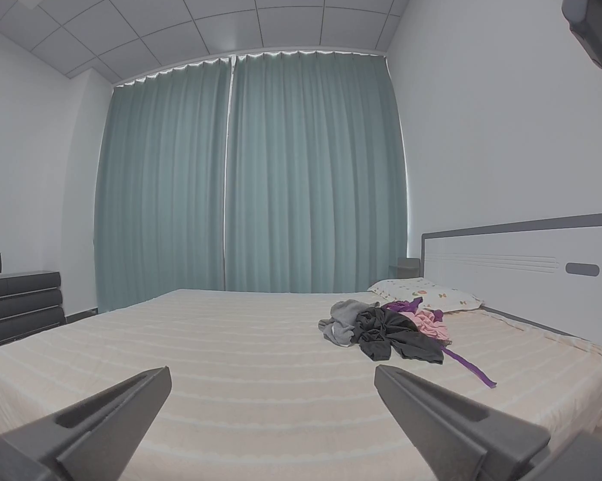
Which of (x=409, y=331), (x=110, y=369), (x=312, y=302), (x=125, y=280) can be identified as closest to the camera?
(x=110, y=369)

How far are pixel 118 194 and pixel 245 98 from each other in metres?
1.688

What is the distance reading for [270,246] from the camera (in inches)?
77.52

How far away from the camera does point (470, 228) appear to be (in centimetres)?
117.6

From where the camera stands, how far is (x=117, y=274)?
1894 millimetres

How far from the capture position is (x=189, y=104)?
200.4 centimetres

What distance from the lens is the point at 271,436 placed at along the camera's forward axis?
28.8 cm

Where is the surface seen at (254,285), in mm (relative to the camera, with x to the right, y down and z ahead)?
(-416, 401, 1947)

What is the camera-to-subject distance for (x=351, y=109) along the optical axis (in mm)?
2060

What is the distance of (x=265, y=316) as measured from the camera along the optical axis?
3.284 feet

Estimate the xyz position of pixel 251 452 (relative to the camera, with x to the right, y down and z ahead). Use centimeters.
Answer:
(-6.8, 32.9, 24.9)

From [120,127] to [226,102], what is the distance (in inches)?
52.54

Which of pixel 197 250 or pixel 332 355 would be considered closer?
pixel 332 355

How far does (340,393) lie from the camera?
427mm

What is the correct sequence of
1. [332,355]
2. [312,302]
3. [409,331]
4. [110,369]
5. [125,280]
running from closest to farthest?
[110,369] < [332,355] < [409,331] < [312,302] < [125,280]

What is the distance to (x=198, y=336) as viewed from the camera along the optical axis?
27.42 inches

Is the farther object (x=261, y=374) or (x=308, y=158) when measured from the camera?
(x=308, y=158)

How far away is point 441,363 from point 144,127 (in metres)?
3.030

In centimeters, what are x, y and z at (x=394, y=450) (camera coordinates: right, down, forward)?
(16.3, 32.8, 25.3)

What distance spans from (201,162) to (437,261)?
7.158 ft

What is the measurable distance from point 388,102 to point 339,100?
51.4 cm

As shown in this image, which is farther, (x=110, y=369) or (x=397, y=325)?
(x=397, y=325)

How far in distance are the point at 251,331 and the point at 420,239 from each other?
1604 mm
